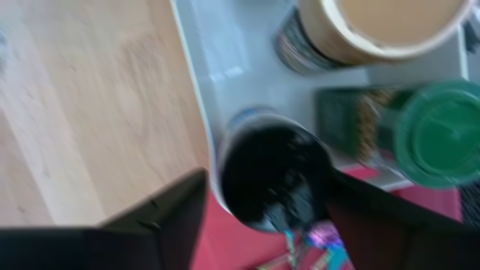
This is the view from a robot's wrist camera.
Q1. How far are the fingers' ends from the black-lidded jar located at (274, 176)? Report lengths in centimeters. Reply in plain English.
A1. Around 1.7 cm, I'd say.

